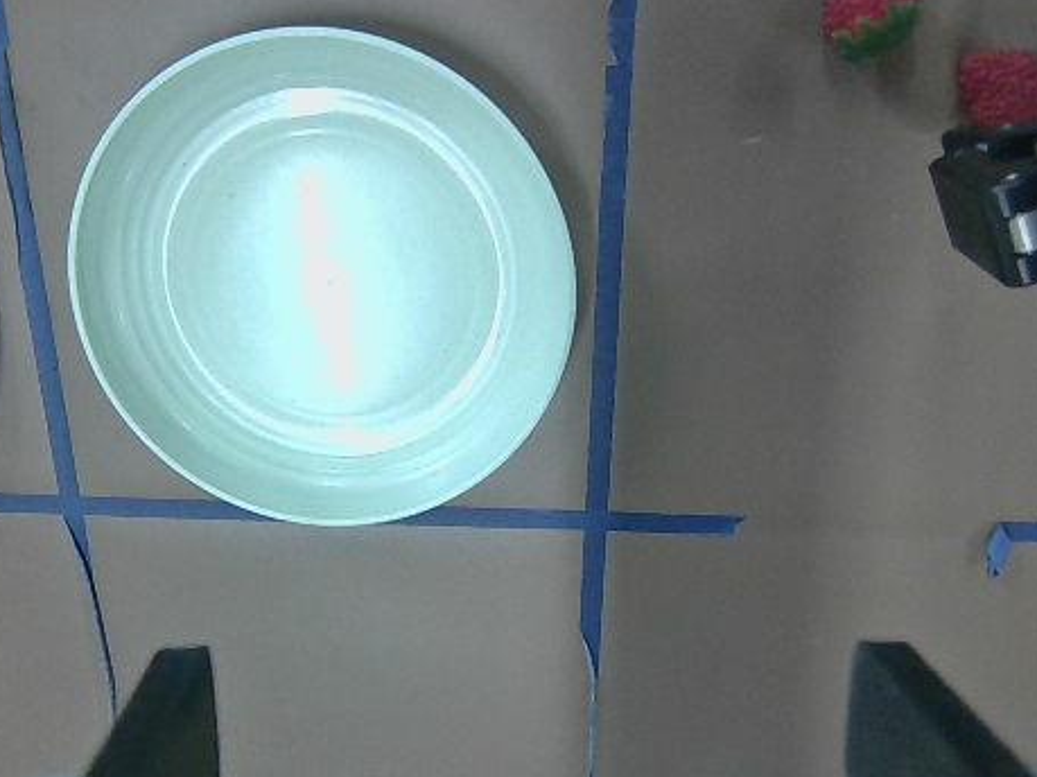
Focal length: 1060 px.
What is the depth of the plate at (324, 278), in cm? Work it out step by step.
Actual size ≈ 19.4 cm
Edges: (71, 275), (572, 275)
Size in the image = 572 - 71 = 501 px
Depth = focal length * actual size / size in the image = 1060 * 19.4 / 501 = 41.0 cm
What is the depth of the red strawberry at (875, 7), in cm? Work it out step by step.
Actual size ≈ 2.9 cm
Edges: (826, 0), (915, 14)
Size in the image = sqrt((915 - 826)^2 + (14 - 0)^2) = 90 px
Depth = focal length * actual size / size in the image = 1060 * 2.9 / 90 = 34.2 cm
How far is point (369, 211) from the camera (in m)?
0.41
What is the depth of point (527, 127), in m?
0.40
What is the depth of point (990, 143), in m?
0.29
